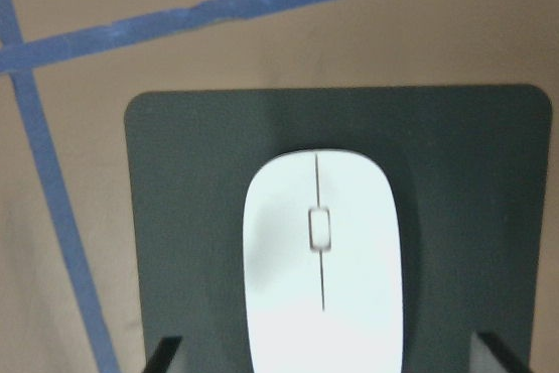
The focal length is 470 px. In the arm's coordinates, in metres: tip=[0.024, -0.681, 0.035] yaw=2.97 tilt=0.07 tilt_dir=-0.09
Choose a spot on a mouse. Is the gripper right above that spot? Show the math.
Mouse: at (322, 288)
Where the gripper would land: (325, 321)
Error right in the picture: about 0.000 m
Error up in the picture: about 0.013 m
Picture right, in the arm's axes = (cos(yaw), sin(yaw)) = (cos(2.97), sin(2.97)) = (-0.985, 0.171)
Picture up, in the arm's axes = (-sin(yaw), cos(yaw)) = (-0.171, -0.985)
Move = error right * picture right + error up * picture up = 0.000 * (-0.985, 0.171) + 0.013 * (-0.171, -0.985) = (-0.002, -0.013) m
Goal = tip + move = (0.024, -0.681) + (-0.002, -0.013) = (0.022, -0.694) m
Distance to move = sqrt((-0.002)^2 + (-0.013)^2) = 0.013 m
Lined up (within 0.02 m)? 0.013 < 0.02, so yes
